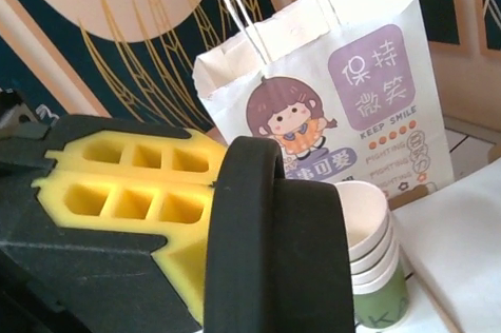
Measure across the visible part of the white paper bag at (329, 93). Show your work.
True size ≈ 21.4 cm
Endpoints: (213, 118), (432, 72)
Apparent size = sqrt((432 - 213)^2 + (118 - 72)^2) = 224 px
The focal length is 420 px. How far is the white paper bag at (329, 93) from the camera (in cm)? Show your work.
Depth = focal length * true size / apparent size = 420 * 21.4 / 224 = 40.1 cm
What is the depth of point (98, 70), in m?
0.576
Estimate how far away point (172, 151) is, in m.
0.122
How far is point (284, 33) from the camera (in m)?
0.453
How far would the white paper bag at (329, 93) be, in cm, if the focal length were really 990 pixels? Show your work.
Depth = focal length * true size / apparent size = 990 * 21.4 / 224 = 94.6 cm
